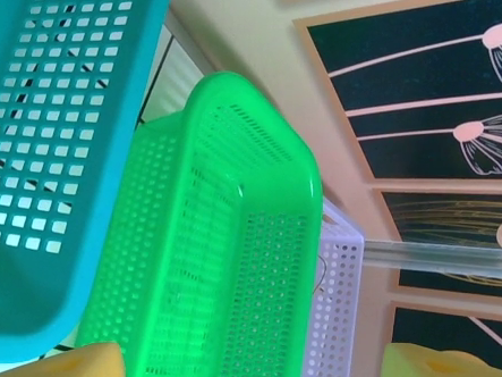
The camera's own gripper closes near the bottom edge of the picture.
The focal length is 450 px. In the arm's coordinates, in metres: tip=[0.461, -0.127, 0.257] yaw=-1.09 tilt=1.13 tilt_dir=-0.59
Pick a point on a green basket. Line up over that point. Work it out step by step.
Green basket: pixel (204, 283)
Going straight down, the gripper lands: left of the image
Error right in the image ≈ 0.324 m
Error up in the image ≈ -0.061 m
Image right, in the arm's axes = (cos(yaw), sin(yaw)) = (cos(-1.09), sin(-1.09)) = (0.462, -0.887)
Image up, in the arm's axes = (-sin(yaw), cos(yaw)) = (0.887, 0.462)
Move = error right · image right + error up · image up = 0.324 · (0.462, -0.887) + (-0.061) · (0.887, 0.462) = (0.096, -0.316) m
Target = tip + move = (0.461, -0.127) + (0.096, -0.316) = (0.557, -0.443) m
Distance to move = √(0.096² + (-0.316)²) = 0.330 m
Lined up to begin with (within 0.02 m)? 0.330 ≥ 0.02, so no
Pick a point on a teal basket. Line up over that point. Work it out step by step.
Teal basket: pixel (25, 26)
Going straight down, the gripper lands: left of the image
Error right in the image ≈ 0.099 m
Error up in the image ≈ 0.142 m
Image right, in the arm's axes = (cos(yaw), sin(yaw)) = (cos(-1.09), sin(-1.09)) = (0.462, -0.887)
Image up, in the arm's axes = (-sin(yaw), cos(yaw)) = (0.887, 0.462)
Move = error right · image right + error up · image up = 0.099 · (0.462, -0.887) + 0.142 · (0.887, 0.462) = (0.172, -0.022) m
Target = tip + move = (0.461, -0.127) + (0.172, -0.022) = (0.633, -0.149) m
Distance to move = √(0.172² + (-0.022)²) = 0.173 m
Lined up to begin with (within 0.02 m)? 0.173 ≥ 0.02, so no
